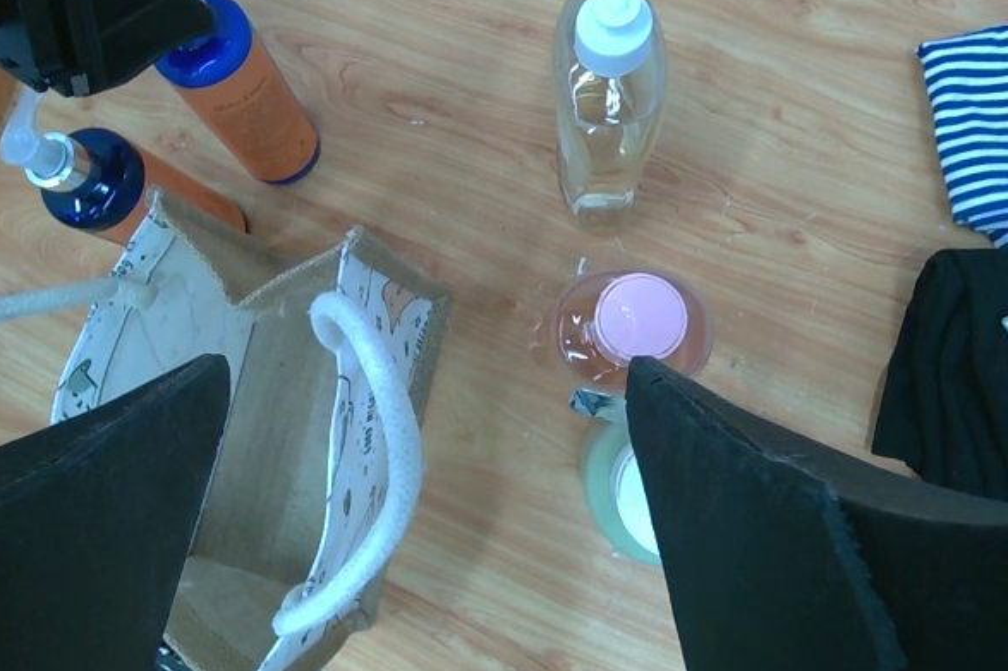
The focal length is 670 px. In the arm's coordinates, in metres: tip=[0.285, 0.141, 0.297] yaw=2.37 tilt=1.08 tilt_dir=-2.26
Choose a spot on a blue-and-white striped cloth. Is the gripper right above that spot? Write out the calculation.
Blue-and-white striped cloth: pixel (964, 66)
Going straight down, the gripper lands at: (511, 407)
Offset right in the image ~ 0.276 m
Offset up in the image ~ 0.198 m
Image right, in the arm's axes = (cos(yaw), sin(yaw)) = (cos(2.37), sin(2.37)) = (-0.717, 0.697)
Image up, in the arm's axes = (-sin(yaw), cos(yaw)) = (-0.697, -0.717)
Move = offset right * image right + offset up * image up = 0.276 * (-0.717, 0.697) + 0.198 * (-0.697, -0.717) = (-0.336, 0.050) m
Target = tip + move = (0.285, 0.141) + (-0.336, 0.050) = (-0.051, 0.191) m
Length of the move = sqrt((-0.336)**2 + 0.050**2) = 0.340 m
Lined up (within 0.02 m)? 0.340 >= 0.02, so no
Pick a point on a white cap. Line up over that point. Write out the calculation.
White cap: pixel (617, 14)
Going straight down, the gripper lands at: (511, 407)
Offset right in the image ~ 0.056 m
Offset up in the image ~ 0.144 m
Image right, in the arm's axes = (cos(yaw), sin(yaw)) = (cos(2.37), sin(2.37)) = (-0.717, 0.697)
Image up, in the arm's axes = (-sin(yaw), cos(yaw)) = (-0.697, -0.717)
Move = offset right * image right + offset up * image up = 0.056 * (-0.717, 0.697) + 0.144 * (-0.697, -0.717) = (-0.141, -0.064) m
Target = tip + move = (0.285, 0.141) + (-0.141, -0.064) = (0.144, 0.077) m
Length of the move = sqrt((-0.141)**2 + (-0.064)**2) = 0.155 m
Lined up before the move (within 0.02 m)? 0.155 >= 0.02, so no
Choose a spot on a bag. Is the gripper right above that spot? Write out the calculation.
Bag: pixel (315, 486)
Going straight down, the gripper lands at: (511, 407)
Offset right in the image ~ -0.128 m
Offset up in the image ~ -0.051 m
Image right, in the arm's axes = (cos(yaw), sin(yaw)) = (cos(2.37), sin(2.37)) = (-0.717, 0.697)
Image up, in the arm's axes = (-sin(yaw), cos(yaw)) = (-0.697, -0.717)
Move = offset right * image right + offset up * image up = -0.128 * (-0.717, 0.697) + (-0.051) * (-0.697, -0.717) = (0.127, -0.053) m
Target = tip + move = (0.285, 0.141) + (0.127, -0.053) = (0.412, 0.088) m
Length of the move = sqrt(0.127**2 + (-0.053)**2) = 0.138 m
Lined up (within 0.02 m)? 0.138 >= 0.02, so no
